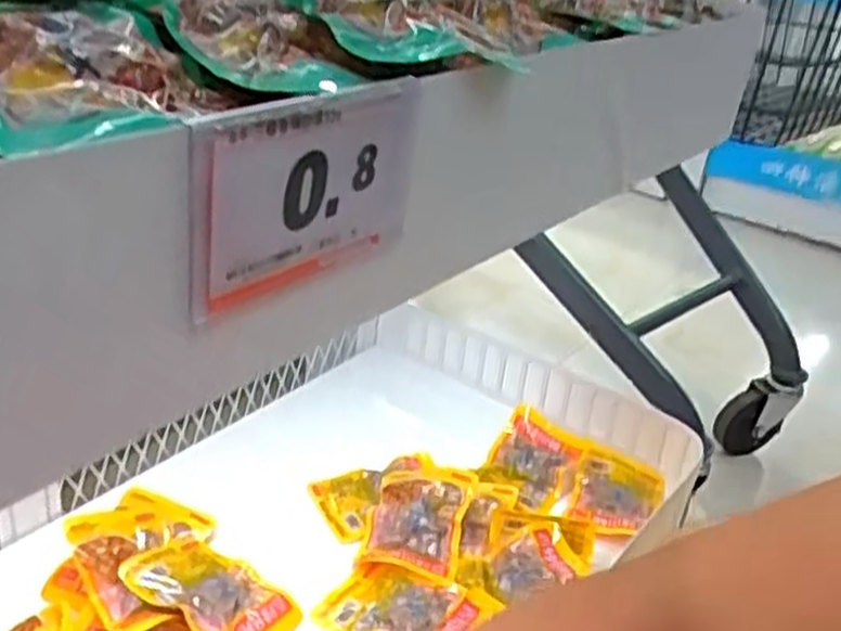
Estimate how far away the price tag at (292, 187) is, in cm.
28.0
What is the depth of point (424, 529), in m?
0.727
